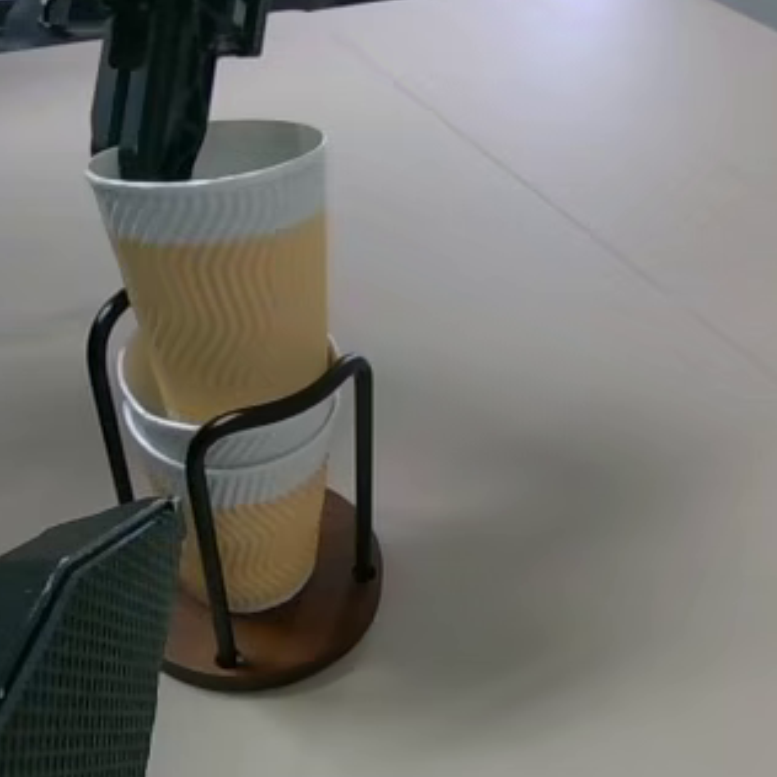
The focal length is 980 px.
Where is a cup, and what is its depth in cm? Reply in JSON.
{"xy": [222, 252], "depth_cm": 26.0}
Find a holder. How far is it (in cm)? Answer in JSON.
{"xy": [293, 640], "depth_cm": 35.0}
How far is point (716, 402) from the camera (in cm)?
47.7
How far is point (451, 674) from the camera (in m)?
0.35
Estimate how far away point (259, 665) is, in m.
0.34
